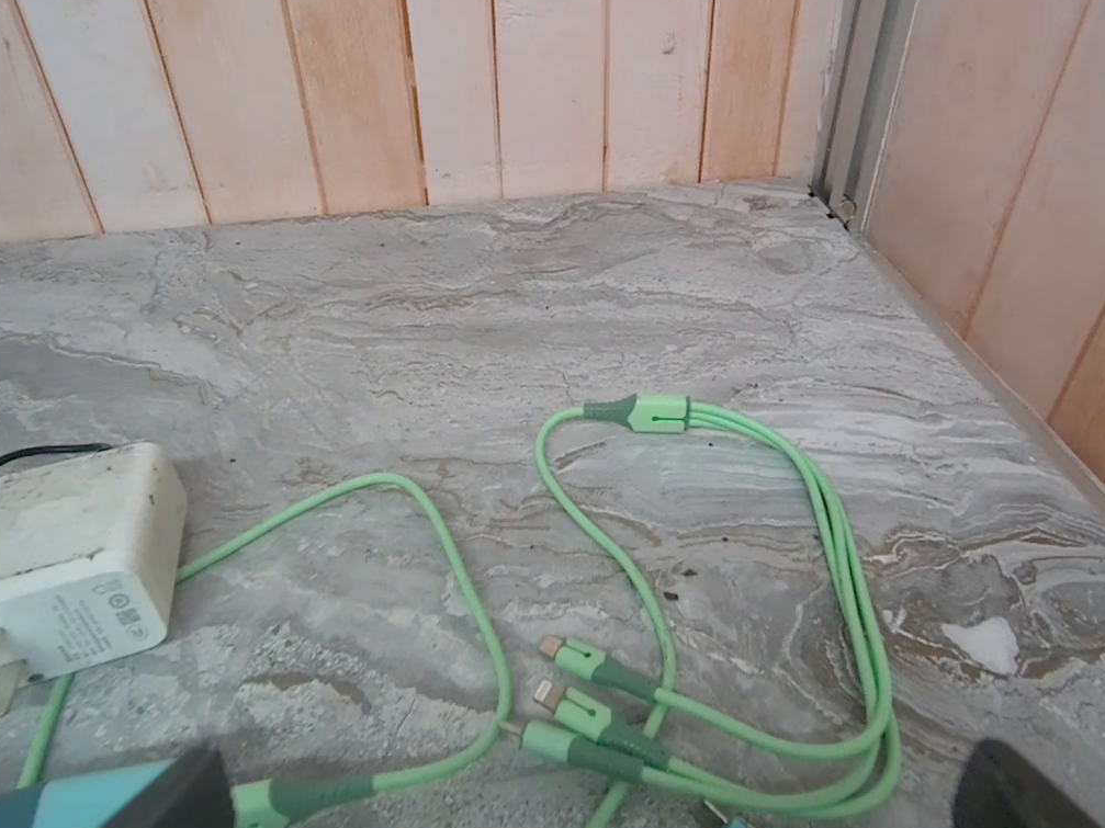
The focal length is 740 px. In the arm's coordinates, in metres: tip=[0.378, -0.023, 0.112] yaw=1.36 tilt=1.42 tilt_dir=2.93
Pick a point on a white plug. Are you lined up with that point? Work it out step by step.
White plug: pixel (52, 601)
Where the gripper would land if lowered vertically: below the image
Offset right in the image ≈ -0.144 m
Offset up in the image ≈ 0.083 m
Image right, in the arm's axes = (cos(yaw), sin(yaw)) = (cos(1.36), sin(1.36)) = (0.209, 0.978)
Image up, in the arm's axes = (-sin(yaw), cos(yaw)) = (-0.978, 0.209)
Move = offset right × image right + offset up × image up = -0.144 × (0.209, 0.978) + 0.083 × (-0.978, 0.209) = (-0.111, -0.123) m
Target = tip + move = (0.378, -0.023) + (-0.111, -0.123) = (0.267, -0.146) m
Length of the move = √((-0.111)² + (-0.123)²) = 0.166 m
Lined up (within 0.02 m)? 0.166 ≥ 0.02, so no
